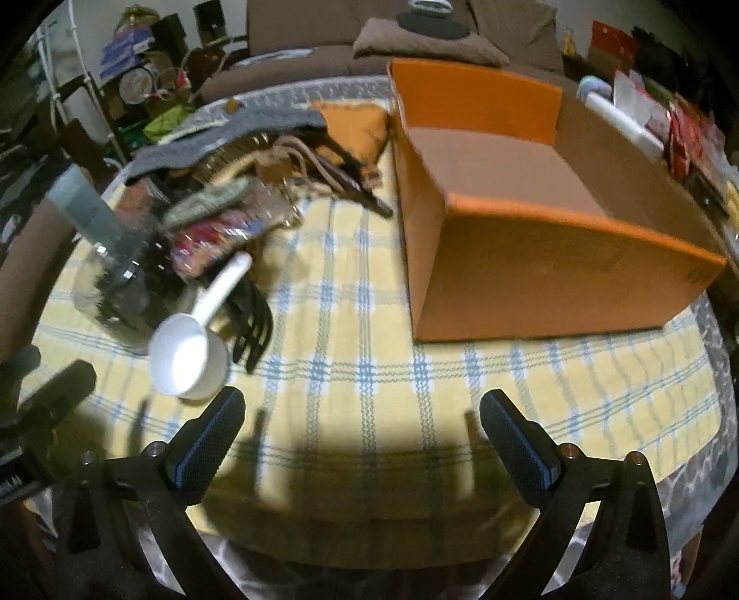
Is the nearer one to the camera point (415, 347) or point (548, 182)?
point (415, 347)

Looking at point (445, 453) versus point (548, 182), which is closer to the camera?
point (445, 453)

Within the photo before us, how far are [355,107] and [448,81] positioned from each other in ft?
0.380

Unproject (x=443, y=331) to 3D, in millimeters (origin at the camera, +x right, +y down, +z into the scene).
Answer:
(40, 12, 138)

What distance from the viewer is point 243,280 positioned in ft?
0.473

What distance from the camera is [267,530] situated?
4.02 inches

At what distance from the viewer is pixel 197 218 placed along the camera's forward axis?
0.140 m

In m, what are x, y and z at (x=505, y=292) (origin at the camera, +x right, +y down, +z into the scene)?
(0.057, -0.006, 0.104)

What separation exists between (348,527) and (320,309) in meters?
0.121

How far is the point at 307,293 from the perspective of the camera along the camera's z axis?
0.173 metres

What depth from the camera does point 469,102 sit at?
260 mm

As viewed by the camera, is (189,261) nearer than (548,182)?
Yes

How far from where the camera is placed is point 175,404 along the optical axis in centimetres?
13.6

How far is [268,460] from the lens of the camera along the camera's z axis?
12.2 centimetres

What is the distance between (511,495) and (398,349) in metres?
0.102

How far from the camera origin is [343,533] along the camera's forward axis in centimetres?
10.2

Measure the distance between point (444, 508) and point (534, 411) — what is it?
71mm
